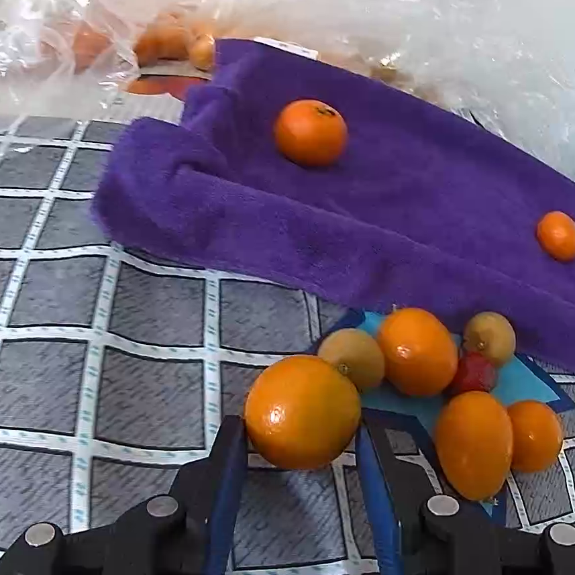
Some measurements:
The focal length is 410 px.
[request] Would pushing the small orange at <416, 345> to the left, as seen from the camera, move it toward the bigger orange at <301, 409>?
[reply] Yes
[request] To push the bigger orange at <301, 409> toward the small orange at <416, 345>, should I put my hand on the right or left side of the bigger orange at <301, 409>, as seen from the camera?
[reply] Left
